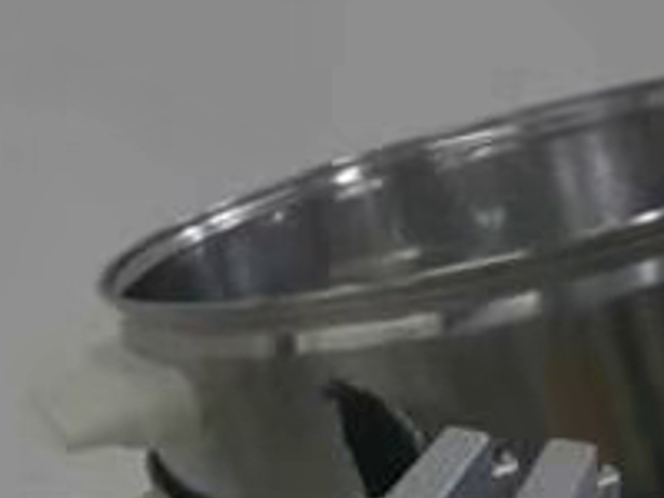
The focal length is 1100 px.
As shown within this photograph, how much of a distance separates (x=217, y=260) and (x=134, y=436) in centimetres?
15.9

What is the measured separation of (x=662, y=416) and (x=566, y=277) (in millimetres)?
42

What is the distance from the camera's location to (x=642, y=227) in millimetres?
297

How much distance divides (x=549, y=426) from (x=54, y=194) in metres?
0.460

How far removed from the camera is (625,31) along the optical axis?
0.807 metres

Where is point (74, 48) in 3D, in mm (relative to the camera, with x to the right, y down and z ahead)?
(-164, -128, 681)

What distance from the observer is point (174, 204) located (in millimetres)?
723

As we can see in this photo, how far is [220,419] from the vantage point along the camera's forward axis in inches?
13.23

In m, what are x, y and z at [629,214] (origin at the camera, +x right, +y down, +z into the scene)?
(0.126, -0.017, 0.524)

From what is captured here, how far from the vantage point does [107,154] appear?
70.1 centimetres

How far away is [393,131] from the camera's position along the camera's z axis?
0.766 meters

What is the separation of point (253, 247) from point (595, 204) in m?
0.153

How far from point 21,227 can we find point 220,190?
0.443 ft

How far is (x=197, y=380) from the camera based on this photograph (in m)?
0.338

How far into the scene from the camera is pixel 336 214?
0.533m

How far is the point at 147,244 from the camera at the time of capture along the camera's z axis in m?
0.472

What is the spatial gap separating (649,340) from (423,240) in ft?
0.791

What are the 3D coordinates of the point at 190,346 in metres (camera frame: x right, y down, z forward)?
(-0.044, 0.030, 0.337)
